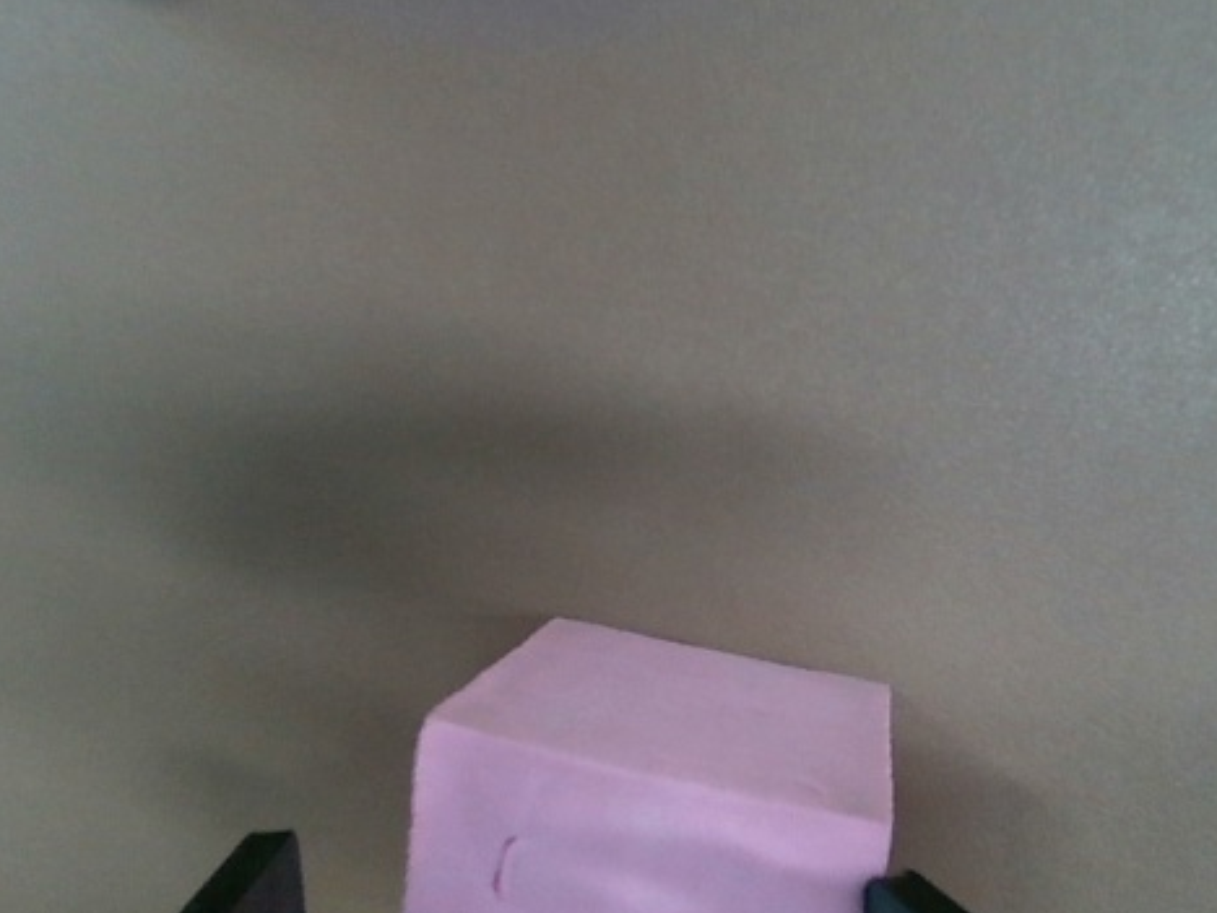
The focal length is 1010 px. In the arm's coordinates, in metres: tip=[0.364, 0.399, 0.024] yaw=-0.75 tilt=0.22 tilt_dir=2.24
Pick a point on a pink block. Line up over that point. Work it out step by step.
Pink block: at (651, 823)
Going straight down, the gripper lands at: (600, 843)
Offset right in the picture ≈ 0.016 m
Offset up in the picture ≈ 0.019 m
Picture right, in the arm's axes = (cos(yaw), sin(yaw)) = (cos(-0.75), sin(-0.75)) = (0.732, -0.682)
Picture up, in the arm's axes = (-sin(yaw), cos(yaw)) = (0.682, 0.732)
Move = offset right × picture right + offset up × picture up = 0.016 × (0.732, -0.682) + 0.019 × (0.682, 0.732) = (0.025, 0.003) m
New position = tip + move = (0.364, 0.399) + (0.025, 0.003) = (0.389, 0.402) m
Length of the move = √(0.025² + 0.003²) = 0.025 m
Lined up to begin with (within 0.02 m)? 0.025 ≥ 0.02, so no
